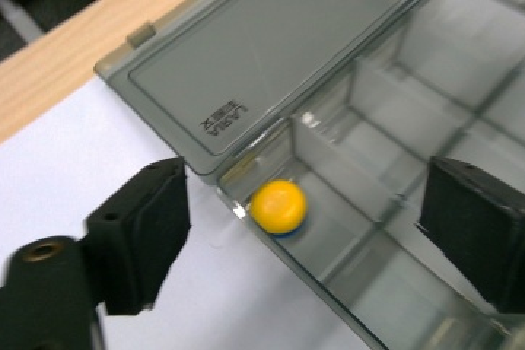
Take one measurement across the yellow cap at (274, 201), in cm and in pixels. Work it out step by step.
Physical size ≈ 2.7 cm
Edges: (261, 188), (298, 225)
Size in the image = √((298 - 261)² + (225 - 188)²) = 52 px
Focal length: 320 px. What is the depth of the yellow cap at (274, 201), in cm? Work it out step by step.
Depth = focal length × physical size / size in the image = 320 × 2.7 / 52 = 16.6 cm
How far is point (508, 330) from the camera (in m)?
0.147
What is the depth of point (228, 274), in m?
0.166
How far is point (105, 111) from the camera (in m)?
0.213
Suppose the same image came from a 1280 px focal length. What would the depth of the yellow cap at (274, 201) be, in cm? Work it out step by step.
Depth = focal length × physical size / size in the image = 1280 × 2.7 / 52 = 66.5 cm
